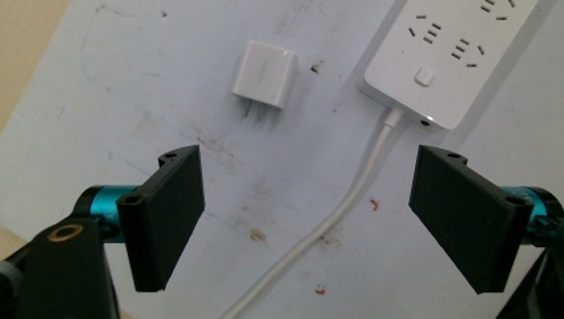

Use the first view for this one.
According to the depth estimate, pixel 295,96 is 26.7 cm from the camera.
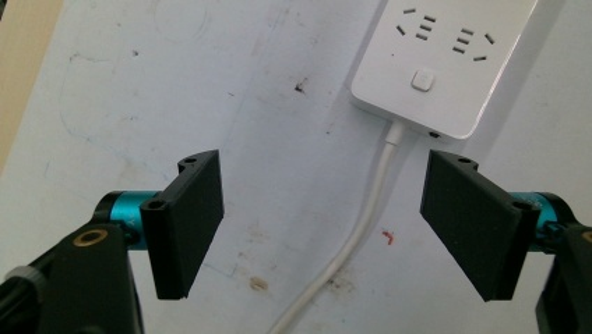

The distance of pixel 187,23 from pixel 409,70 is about 19.0 cm.
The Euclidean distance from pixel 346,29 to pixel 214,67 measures 11.2 cm.
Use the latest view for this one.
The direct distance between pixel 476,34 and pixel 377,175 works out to 11.2 cm.
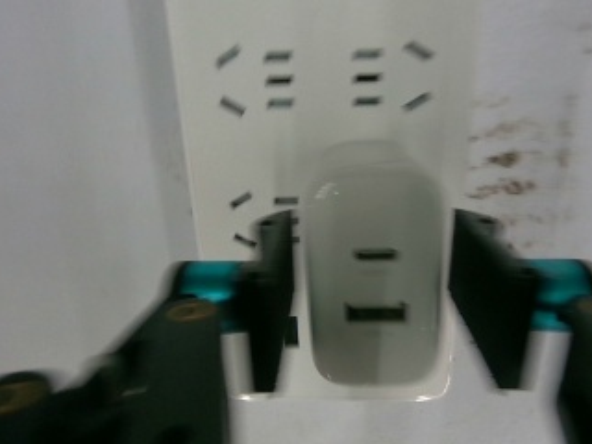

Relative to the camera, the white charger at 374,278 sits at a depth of 9.0 cm.
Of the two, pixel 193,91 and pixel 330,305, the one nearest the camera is pixel 330,305.
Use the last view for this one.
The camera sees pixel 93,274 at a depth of 17.8 cm.
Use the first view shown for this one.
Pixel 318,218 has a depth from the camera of 26.9 cm.
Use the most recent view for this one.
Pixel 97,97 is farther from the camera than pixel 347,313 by 6.0 cm.
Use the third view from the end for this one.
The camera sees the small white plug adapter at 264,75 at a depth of 25.0 cm.
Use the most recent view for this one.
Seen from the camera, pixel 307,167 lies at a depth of 12.3 cm.
